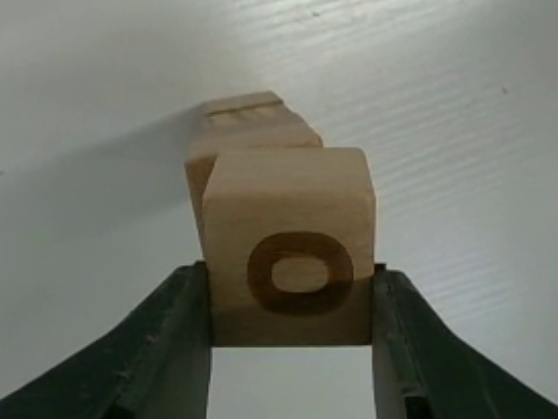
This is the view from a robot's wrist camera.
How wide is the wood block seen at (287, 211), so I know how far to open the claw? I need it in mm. 29
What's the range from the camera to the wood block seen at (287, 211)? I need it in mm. 138
